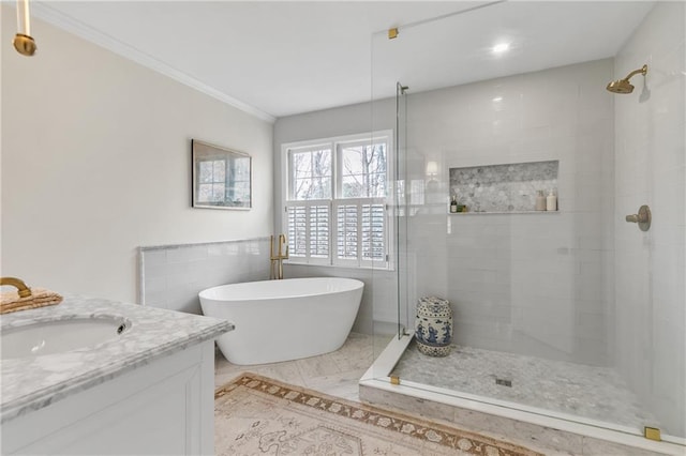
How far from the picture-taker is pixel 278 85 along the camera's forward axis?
2.95 meters

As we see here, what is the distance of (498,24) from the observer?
2180 mm

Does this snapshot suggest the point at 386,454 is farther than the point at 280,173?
No

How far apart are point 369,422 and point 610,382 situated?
1610 millimetres

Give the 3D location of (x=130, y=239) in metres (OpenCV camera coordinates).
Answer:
(-1.57, 0.08, 2.36)

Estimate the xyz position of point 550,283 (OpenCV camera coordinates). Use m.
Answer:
(1.59, 0.42, 2.46)

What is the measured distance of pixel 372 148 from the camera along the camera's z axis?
11.2 feet

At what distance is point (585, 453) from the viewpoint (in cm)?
161

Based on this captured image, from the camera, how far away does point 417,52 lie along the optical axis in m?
2.48

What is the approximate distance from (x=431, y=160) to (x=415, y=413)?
78.7 inches

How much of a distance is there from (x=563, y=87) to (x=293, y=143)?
2625 mm

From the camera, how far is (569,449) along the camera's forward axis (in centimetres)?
163

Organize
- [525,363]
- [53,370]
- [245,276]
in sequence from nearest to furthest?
[53,370], [525,363], [245,276]

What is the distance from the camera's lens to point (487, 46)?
7.83 ft

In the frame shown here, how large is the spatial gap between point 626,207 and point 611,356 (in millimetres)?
1027

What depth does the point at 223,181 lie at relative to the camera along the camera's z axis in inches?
125

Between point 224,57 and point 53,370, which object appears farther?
point 224,57

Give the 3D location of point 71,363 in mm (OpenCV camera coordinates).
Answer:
(-573, 286, 676)

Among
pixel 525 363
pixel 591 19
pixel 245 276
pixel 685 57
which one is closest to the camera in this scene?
pixel 685 57

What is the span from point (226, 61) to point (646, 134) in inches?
114

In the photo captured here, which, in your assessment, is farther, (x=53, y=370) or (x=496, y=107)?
(x=496, y=107)

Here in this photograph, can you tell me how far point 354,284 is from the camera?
10.9 ft

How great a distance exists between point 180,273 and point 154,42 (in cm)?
177
